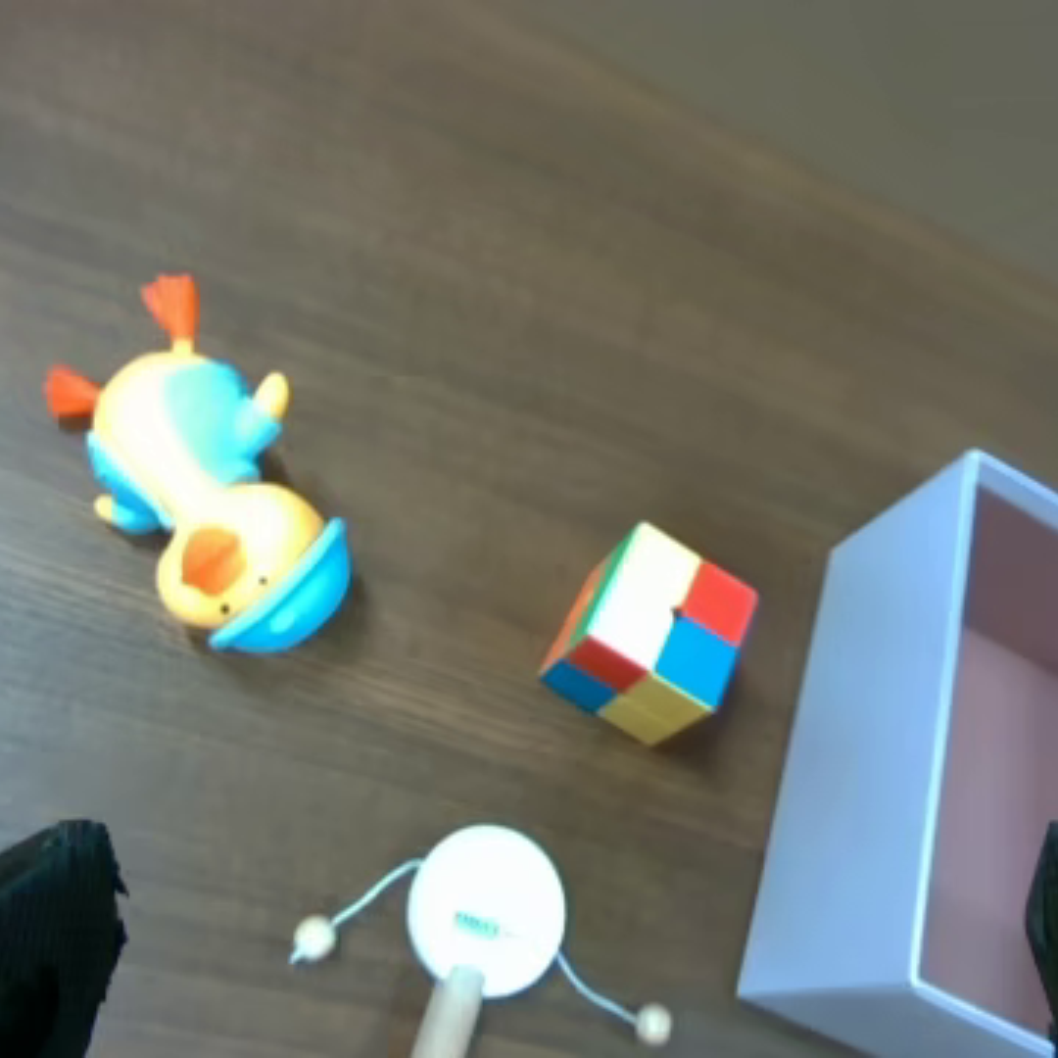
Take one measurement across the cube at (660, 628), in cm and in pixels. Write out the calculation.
Physical size ≈ 6.8 cm
Edges: (608, 722), (701, 555)
Size in the image = √((701 − 608)² + (722 − 555)²) = 191 px
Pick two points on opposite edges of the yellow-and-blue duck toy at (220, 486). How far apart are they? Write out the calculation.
Physical size ≈ 9.9 cm
Edges: (130, 365), (322, 621)
Size in the image = √((322 − 130)² + (621 − 365)²) = 320 px
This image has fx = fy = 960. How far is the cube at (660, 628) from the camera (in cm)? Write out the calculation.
Distance from the camera = focal length × physical size ÷ size in the image = 960 × 6.8 ÷ 191 = 34.2 cm
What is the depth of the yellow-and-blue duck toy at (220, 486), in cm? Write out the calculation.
Distance from the camera = focal length × physical size ÷ size in the image = 960 × 9.9 ÷ 320 = 29.7 cm
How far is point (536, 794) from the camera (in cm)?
32.8
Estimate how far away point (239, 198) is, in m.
0.396
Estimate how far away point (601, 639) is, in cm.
30.8
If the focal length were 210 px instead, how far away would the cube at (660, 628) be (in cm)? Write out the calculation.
Distance from the camera = focal length × physical size ÷ size in the image = 210 × 6.8 ÷ 191 = 7.5 cm
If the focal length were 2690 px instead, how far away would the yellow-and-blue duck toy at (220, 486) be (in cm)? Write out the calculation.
Distance from the camera = focal length × physical size ÷ size in the image = 2690 × 9.9 ÷ 320 = 83.2 cm
